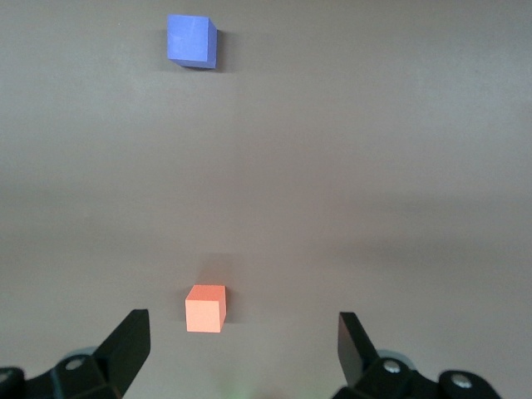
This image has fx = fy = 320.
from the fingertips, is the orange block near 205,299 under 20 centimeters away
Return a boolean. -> false
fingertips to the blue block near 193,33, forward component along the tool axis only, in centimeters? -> 32.7
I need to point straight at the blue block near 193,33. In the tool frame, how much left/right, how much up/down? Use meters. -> left by 0.093 / up by 0.263
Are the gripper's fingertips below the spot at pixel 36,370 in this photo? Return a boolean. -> false
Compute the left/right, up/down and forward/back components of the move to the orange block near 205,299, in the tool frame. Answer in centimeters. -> left by 9.6 / down by 16.1 / forward by 38.9
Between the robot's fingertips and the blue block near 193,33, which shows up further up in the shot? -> the blue block near 193,33
